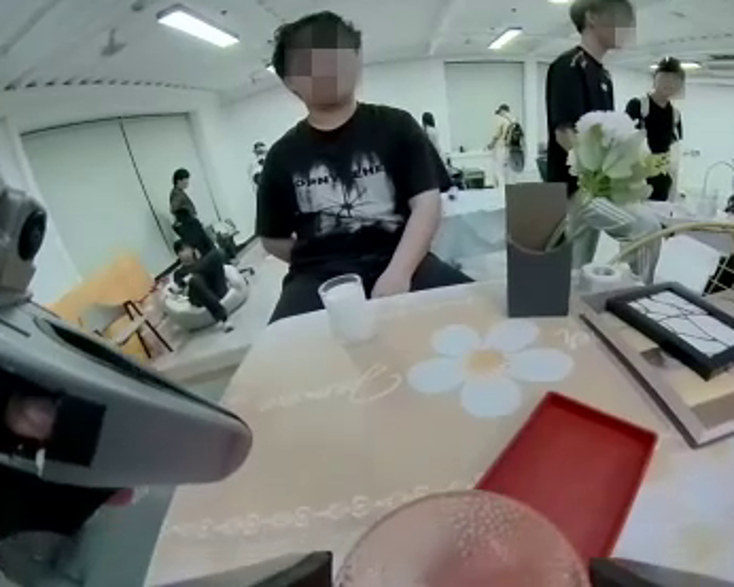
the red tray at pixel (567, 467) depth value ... 18 cm
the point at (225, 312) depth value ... 297 cm
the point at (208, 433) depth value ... 11 cm
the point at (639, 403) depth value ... 21 cm
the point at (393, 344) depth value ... 40 cm
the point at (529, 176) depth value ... 468 cm
